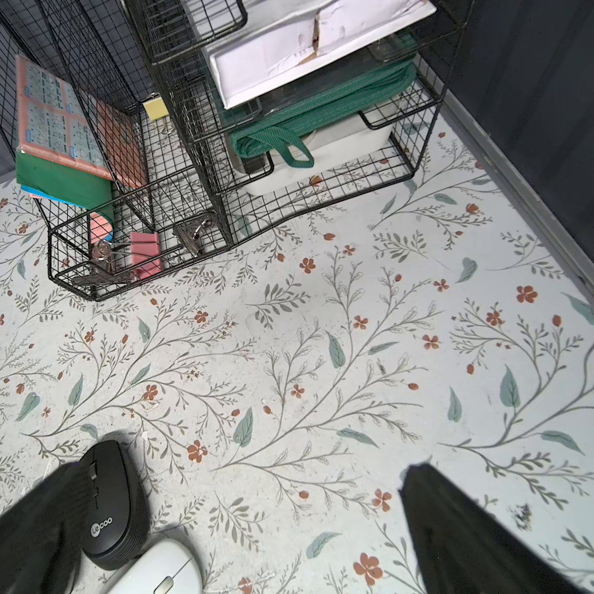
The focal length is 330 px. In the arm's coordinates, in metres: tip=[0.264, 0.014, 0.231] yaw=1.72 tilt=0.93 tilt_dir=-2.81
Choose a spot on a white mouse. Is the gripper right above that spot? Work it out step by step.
White mouse: at (166, 572)
Going straight down, the gripper lands at: (312, 469)
Offset right in the image ≈ -0.120 m
Offset up in the image ≈ -0.072 m
Image right, in the arm's axes = (cos(yaw), sin(yaw)) = (cos(1.72), sin(1.72)) = (-0.149, 0.989)
Image up, in the arm's axes = (-sin(yaw), cos(yaw)) = (-0.989, -0.149)
Move = offset right · image right + offset up · image up = -0.120 · (-0.149, 0.989) + (-0.072) · (-0.989, -0.149) = (0.089, -0.108) m
Goal = tip + move = (0.264, 0.014) + (0.089, -0.108) = (0.353, -0.094) m
Distance to move = √(0.089² + (-0.108)²) = 0.140 m
Lined up (within 0.02 m)? 0.140 ≥ 0.02, so no
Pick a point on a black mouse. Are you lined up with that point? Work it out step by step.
Black mouse: at (113, 537)
Going straight down, the gripper lands at: (312, 469)
Offset right in the image ≈ -0.168 m
Offset up in the image ≈ -0.051 m
Image right, in the arm's axes = (cos(yaw), sin(yaw)) = (cos(1.72), sin(1.72)) = (-0.149, 0.989)
Image up, in the arm's axes = (-sin(yaw), cos(yaw)) = (-0.989, -0.149)
Move = offset right · image right + offset up · image up = -0.168 · (-0.149, 0.989) + (-0.051) · (-0.989, -0.149) = (0.075, -0.159) m
Goal = tip + move = (0.264, 0.014) + (0.075, -0.159) = (0.339, -0.145) m
Distance to move = √(0.075² + (-0.159)²) = 0.176 m
Lined up (within 0.02 m)? 0.176 ≥ 0.02, so no
